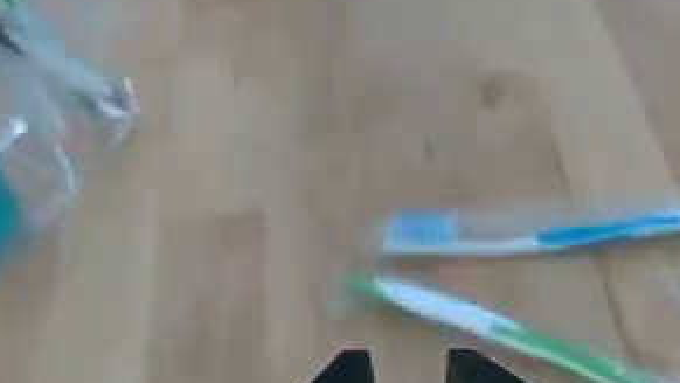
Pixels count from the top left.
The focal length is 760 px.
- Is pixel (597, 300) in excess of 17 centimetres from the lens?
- yes
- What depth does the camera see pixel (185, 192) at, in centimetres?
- 35.4 centimetres or so.
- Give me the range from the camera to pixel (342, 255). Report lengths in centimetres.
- Around 32.6 centimetres.
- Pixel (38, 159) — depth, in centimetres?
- That's 35.0 centimetres.
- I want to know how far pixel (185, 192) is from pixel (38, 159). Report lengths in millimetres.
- Roughly 69 millimetres.
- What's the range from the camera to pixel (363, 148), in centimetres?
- Pixel (363, 148) sits about 36.6 centimetres away.
